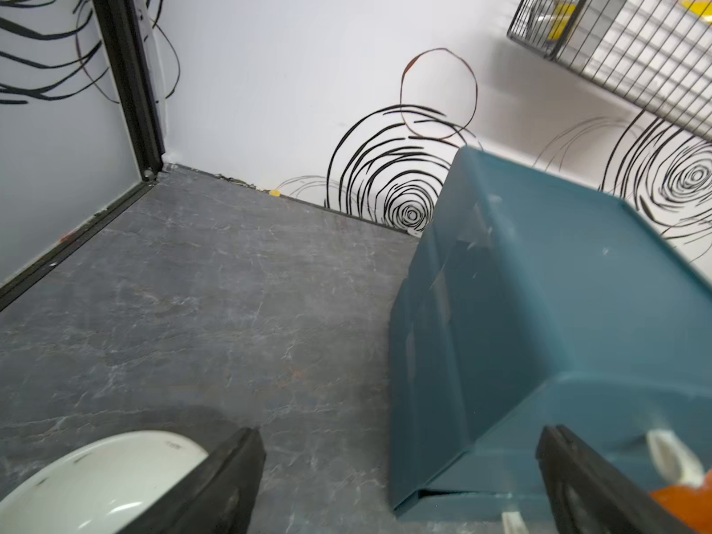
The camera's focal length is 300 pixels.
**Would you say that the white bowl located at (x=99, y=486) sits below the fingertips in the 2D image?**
Yes

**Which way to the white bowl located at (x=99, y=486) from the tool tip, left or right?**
Left

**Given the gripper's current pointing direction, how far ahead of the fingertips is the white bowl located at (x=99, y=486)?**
2 inches

